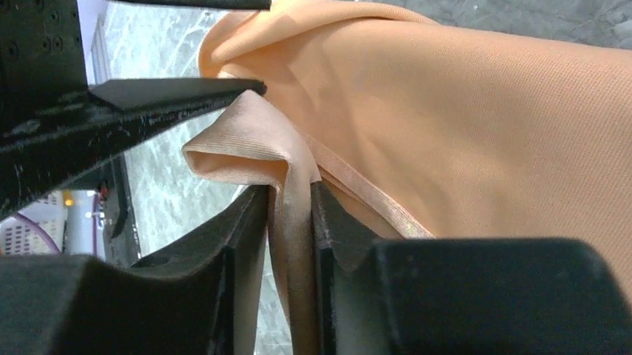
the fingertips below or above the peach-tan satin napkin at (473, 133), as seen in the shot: below
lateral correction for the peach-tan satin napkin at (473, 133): right
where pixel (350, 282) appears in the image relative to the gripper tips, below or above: below
